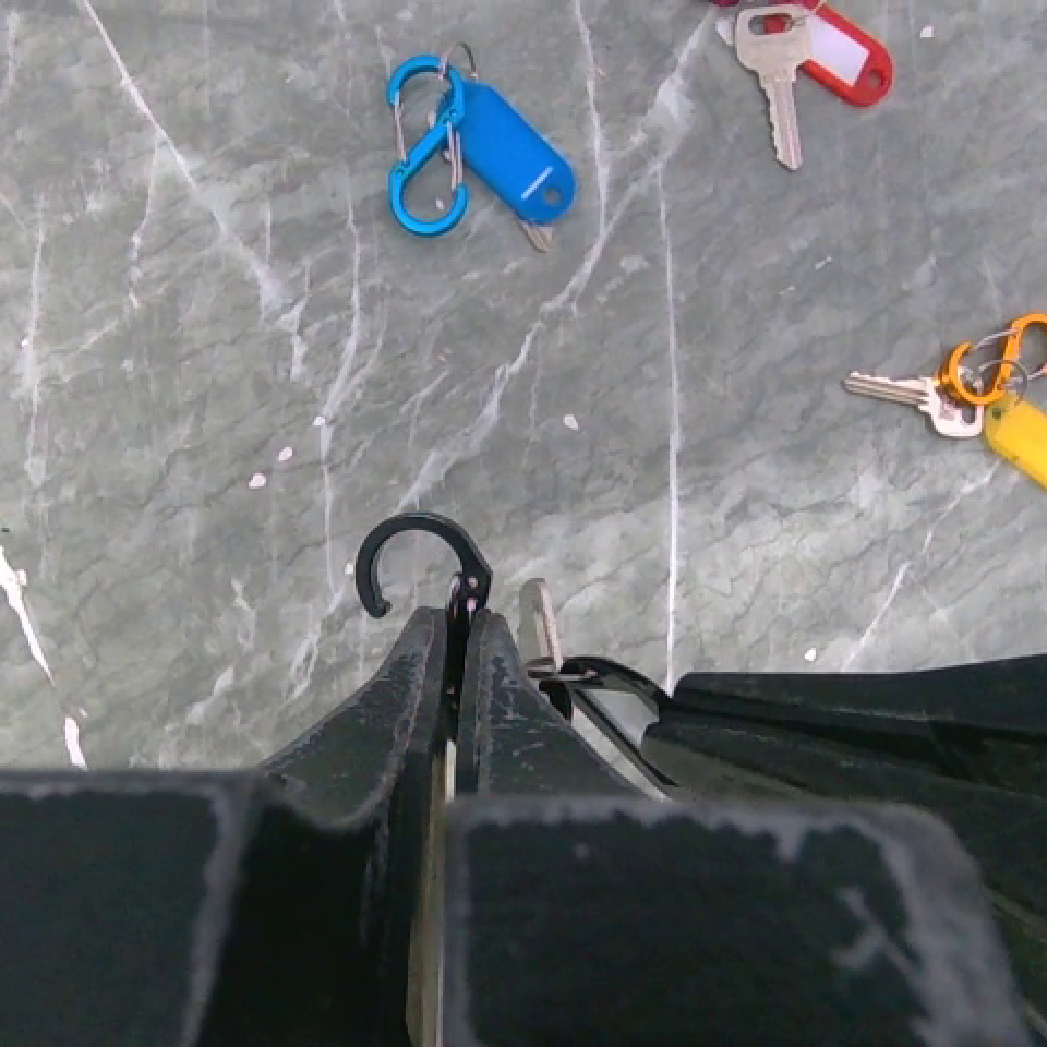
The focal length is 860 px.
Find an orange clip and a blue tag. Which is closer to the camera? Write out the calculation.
Orange clip: at (952, 380), depth: about 28.3 cm
Blue tag: at (511, 158), depth: about 25.2 cm
Compare the depths: 25.2 < 28.3
Closer to the camera: blue tag
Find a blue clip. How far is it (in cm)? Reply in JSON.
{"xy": [452, 107], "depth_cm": 24.5}
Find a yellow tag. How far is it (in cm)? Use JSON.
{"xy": [1024, 435], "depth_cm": 29.2}
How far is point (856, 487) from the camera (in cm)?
28.1
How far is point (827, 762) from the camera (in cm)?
11.3
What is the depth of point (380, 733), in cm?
8.9
